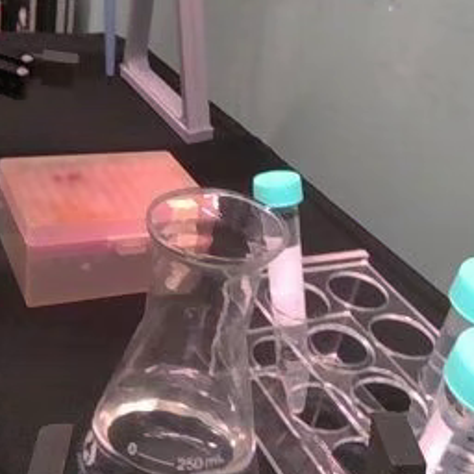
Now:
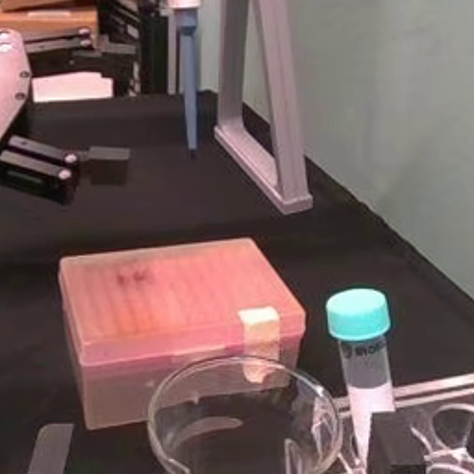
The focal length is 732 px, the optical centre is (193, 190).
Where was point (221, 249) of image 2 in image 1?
[142, 158]
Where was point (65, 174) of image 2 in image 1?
[23, 72]
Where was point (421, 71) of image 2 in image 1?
[305, 30]
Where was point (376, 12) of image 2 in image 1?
out of view
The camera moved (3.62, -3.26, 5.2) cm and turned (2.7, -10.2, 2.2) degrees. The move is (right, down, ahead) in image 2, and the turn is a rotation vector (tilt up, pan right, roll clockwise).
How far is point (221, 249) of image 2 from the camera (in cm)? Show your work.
In image 1: (142, 158)
Lens distortion: small
Without the rotation = (142, 158) rotated by (-2.7, 10.2, -2.2) degrees = (272, 192)
Parallax in y = 192 - 249 = -57 px
Pixels from centre = 192 - 190 = 2 px
Depth = (focal length * move down - pixels from centre * move ahead) / parallax = (732 * (-3.26) - 2 * 5.2) / (-57) = (-2386.32 - 10.4) / (-57) = -2396.72 / (-57) = 42.0 cm
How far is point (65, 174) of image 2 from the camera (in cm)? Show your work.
In image 1: (23, 72)
Lens distortion: small
Without the rotation = (23, 72) rotated by (-2.7, 10.2, -2.2) degrees = (153, 114)
Parallax in x = 153 - 65 = 88 px
Pixels from centre = 153 - 193 = -40 px
Depth = (focal length * move right - pixels from centre * move ahead) / parallax = (732 * 3.62 - (-40) * 5.2) / 88 = (2649.84 - (-208)) / 88 = 2857.84 / 88 = 32.5 cm
